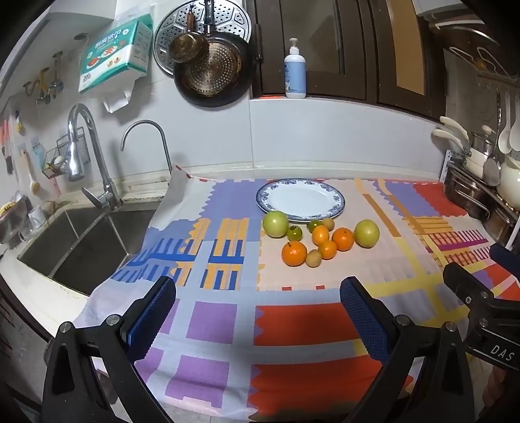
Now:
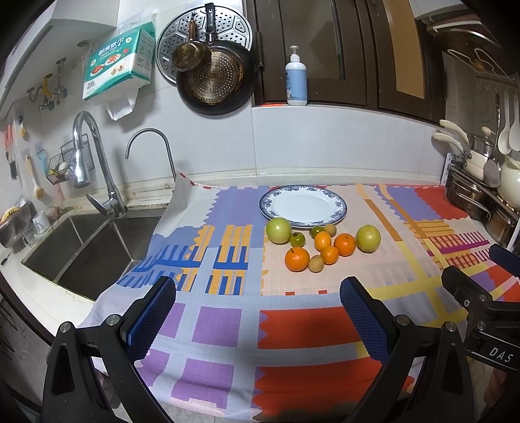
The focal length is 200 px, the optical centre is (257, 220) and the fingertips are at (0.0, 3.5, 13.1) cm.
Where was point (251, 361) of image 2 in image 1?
[246, 359]
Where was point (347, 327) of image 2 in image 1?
[345, 324]
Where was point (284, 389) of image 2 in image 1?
[280, 387]
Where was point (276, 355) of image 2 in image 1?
[273, 353]
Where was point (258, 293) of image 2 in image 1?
[254, 287]
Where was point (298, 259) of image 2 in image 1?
[295, 253]
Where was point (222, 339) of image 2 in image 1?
[217, 335]
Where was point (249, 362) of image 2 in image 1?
[244, 360]
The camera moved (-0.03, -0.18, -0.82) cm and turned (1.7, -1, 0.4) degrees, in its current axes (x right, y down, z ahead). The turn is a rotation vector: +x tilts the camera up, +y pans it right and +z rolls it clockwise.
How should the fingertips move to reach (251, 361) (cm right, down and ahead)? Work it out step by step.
In image 1: (246, 359)
Lens distortion: too large to triangulate
Depth by eye ≈ 19.8 cm
Right of the camera ≈ -0.8 cm
Down from the camera ≈ 17.0 cm
From the fingertips = (right, down, depth) - fingertips = (-0.8, 17.0, 19.8) - (0.0, 3.5, 13.1) = (-0.8, 13.5, 6.7) cm
Between the fingers? no
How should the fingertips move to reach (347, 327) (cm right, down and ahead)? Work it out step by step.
In image 1: (345, 324)
Lens distortion: too large to triangulate
Depth by eye ≈ 22.3 cm
Right of the camera ≈ 12.1 cm
Down from the camera ≈ 14.4 cm
From the fingertips = (right, down, depth) - fingertips = (12.1, 14.4, 22.3) - (0.0, 3.5, 13.1) = (12.1, 10.9, 9.2) cm
Between the fingers? no
